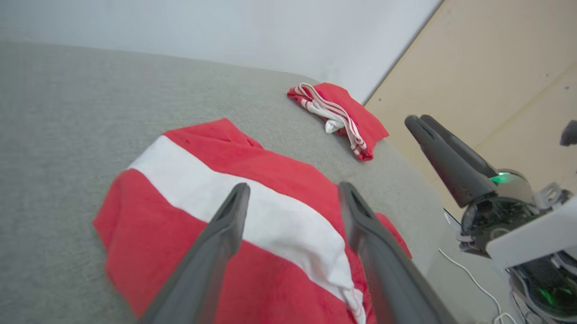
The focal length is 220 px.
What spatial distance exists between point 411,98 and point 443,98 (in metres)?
0.15

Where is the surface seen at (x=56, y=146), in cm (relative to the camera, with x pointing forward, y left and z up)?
(16.0, 17.7, 0.7)

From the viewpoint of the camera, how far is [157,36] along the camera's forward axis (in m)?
0.47

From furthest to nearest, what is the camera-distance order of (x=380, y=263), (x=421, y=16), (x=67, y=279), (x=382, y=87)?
(x=382, y=87), (x=421, y=16), (x=67, y=279), (x=380, y=263)

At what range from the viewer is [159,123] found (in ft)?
0.72

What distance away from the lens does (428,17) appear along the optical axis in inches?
43.66

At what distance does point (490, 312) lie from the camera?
32.65 inches

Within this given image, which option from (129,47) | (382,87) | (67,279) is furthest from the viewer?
(382,87)

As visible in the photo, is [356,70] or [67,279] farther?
[356,70]

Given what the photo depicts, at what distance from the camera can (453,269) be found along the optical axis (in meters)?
0.94

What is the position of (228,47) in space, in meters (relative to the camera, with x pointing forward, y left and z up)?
(0.590, 0.160, 0.288)

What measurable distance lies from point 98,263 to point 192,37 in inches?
20.84

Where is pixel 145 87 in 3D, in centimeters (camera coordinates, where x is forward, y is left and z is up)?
(25.6, 16.9, 8.0)

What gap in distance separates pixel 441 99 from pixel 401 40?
362mm

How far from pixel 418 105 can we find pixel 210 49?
43.17 inches

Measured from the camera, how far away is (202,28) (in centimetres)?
51.1

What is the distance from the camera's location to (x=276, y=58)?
71.4 centimetres

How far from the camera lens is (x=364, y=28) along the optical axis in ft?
2.88

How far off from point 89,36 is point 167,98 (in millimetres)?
310

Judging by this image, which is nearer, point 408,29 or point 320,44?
point 320,44

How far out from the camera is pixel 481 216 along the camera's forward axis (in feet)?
0.49

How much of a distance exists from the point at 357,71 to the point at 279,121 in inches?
36.11

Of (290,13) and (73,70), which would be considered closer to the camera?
(73,70)
